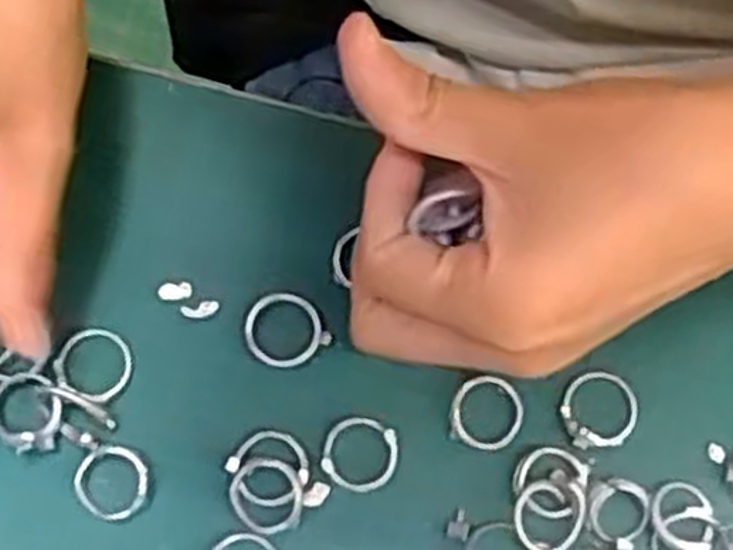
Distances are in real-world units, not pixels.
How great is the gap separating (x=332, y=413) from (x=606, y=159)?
0.365 ft

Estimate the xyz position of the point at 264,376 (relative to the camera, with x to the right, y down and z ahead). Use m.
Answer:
(-0.029, 0.029, 0.297)

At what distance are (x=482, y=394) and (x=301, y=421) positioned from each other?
0.172 feet

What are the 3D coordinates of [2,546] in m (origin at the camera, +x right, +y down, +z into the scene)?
(-0.101, 0.075, 0.287)

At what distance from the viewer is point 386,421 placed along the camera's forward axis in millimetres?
296

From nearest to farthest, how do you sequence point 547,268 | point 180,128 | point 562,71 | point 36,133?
point 547,268 → point 36,133 → point 180,128 → point 562,71

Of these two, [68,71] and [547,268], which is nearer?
[547,268]

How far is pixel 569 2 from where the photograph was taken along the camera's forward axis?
1.119 feet

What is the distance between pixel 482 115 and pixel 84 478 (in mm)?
150

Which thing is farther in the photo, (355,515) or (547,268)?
(355,515)

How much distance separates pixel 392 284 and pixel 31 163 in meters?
0.10

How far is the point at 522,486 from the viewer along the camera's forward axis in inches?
11.29

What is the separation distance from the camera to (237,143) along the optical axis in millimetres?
326

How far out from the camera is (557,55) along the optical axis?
15.38 inches

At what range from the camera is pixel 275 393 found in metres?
0.30

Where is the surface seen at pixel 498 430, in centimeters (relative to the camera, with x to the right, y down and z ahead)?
(3.8, 4.4, 29.5)

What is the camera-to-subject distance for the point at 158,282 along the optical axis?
0.31 meters

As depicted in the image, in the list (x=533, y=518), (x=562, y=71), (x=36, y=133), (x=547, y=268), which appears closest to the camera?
(x=547, y=268)

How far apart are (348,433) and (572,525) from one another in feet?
0.22

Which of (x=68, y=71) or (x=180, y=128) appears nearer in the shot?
(x=68, y=71)

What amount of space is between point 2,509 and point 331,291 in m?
0.11

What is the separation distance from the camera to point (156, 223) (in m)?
0.31

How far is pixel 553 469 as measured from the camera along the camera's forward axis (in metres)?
0.29
